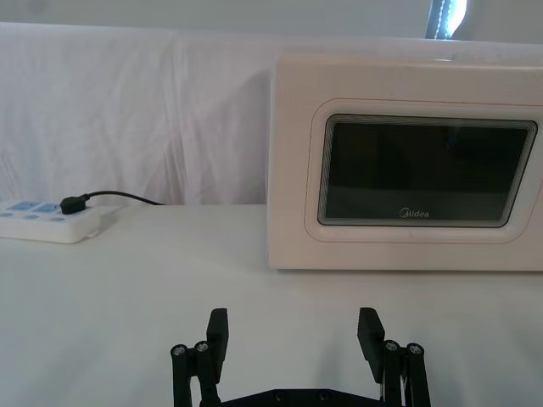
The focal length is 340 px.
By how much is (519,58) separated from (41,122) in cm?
92.4

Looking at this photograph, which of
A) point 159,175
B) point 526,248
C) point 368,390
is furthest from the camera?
point 159,175

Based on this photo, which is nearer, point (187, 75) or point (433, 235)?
point (433, 235)

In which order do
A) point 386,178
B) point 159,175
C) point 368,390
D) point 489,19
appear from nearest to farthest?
point 368,390 < point 386,178 < point 159,175 < point 489,19

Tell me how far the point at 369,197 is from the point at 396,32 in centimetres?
65.2

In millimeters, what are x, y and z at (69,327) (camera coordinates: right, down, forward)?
(-196, 119, 319)

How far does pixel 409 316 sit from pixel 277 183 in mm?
192

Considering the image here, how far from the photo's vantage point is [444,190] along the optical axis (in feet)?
1.237

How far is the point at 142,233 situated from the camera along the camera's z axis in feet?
1.680

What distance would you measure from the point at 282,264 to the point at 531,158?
300 mm

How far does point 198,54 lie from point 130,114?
168 mm

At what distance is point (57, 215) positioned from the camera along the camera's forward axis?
485mm

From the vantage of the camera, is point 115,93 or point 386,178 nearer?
point 386,178

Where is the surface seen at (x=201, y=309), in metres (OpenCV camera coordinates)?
(-0.076, 0.110, 0.350)

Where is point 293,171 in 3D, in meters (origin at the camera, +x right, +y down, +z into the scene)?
(0.019, -0.033, 0.351)

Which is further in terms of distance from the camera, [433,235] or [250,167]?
[250,167]

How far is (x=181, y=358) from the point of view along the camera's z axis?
5.77 inches

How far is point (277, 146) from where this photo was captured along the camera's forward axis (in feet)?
1.115

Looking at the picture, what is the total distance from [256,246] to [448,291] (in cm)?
24.9

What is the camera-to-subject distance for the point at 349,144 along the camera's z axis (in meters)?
0.348

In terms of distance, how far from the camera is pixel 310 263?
398 millimetres

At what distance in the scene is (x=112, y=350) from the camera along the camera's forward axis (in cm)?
29.4

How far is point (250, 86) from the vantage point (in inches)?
24.48
